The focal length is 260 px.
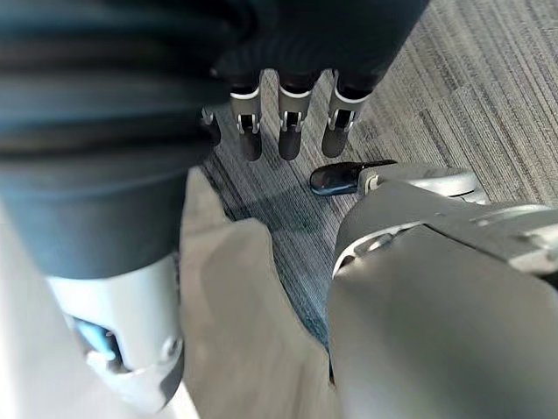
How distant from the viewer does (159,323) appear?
6.9 cm

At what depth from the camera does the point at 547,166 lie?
54.3 cm

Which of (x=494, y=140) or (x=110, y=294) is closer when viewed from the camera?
(x=110, y=294)

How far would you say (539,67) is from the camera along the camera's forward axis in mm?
537

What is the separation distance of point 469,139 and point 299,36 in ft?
2.12

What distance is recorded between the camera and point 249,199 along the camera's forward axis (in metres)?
0.65

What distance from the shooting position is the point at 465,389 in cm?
6.9

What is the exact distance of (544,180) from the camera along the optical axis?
545 mm

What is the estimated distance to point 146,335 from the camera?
67 mm

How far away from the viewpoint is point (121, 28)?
0.138 ft

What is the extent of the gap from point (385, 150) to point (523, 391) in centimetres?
58.6

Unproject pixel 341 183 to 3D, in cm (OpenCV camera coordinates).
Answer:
(13.4, -5.5, 57.6)

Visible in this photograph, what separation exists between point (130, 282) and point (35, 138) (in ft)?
0.11

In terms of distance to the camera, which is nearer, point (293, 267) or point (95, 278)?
point (95, 278)

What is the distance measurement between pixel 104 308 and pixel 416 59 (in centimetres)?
69.4

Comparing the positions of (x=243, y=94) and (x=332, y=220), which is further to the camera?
(x=332, y=220)

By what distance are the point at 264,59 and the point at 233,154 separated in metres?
0.59

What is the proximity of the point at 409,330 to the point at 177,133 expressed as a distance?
95 millimetres

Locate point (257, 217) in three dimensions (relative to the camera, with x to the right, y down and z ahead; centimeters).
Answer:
(-5.2, 2.1, 64.8)

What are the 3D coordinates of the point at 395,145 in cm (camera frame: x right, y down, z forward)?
(25.3, -13.8, 58.8)

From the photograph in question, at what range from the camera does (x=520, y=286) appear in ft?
0.24

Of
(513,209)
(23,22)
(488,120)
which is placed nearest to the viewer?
(23,22)

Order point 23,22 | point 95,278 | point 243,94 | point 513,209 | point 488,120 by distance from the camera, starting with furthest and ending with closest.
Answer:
1. point 488,120
2. point 243,94
3. point 513,209
4. point 95,278
5. point 23,22
